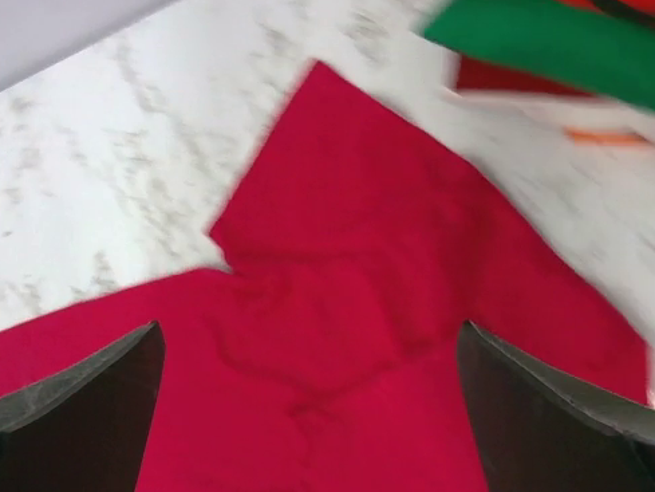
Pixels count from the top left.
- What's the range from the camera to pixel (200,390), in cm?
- Roughly 42.8 centimeters from the viewpoint.
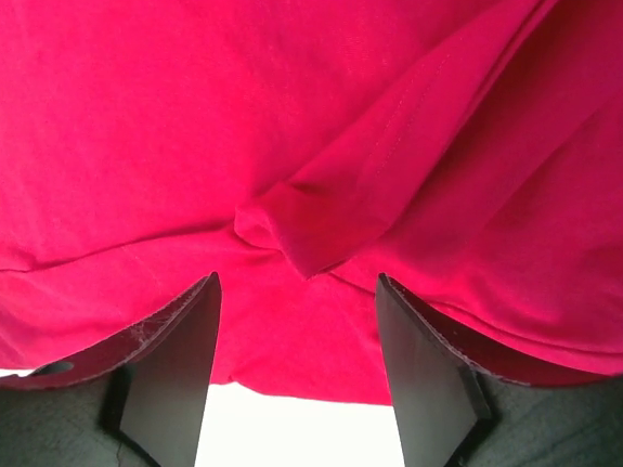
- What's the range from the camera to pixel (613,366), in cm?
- Roughly 14.4 centimeters from the viewpoint.
